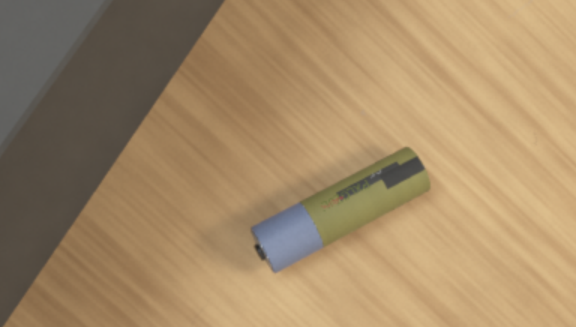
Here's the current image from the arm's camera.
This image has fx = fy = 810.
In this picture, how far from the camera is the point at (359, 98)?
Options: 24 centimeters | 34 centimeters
24 centimeters

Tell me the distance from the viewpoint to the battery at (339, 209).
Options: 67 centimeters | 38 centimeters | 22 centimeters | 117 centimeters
22 centimeters

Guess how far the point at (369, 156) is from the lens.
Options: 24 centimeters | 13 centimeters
24 centimeters

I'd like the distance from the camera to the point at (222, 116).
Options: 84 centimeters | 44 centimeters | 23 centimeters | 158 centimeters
23 centimeters

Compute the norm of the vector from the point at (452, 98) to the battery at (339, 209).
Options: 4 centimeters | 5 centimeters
5 centimeters

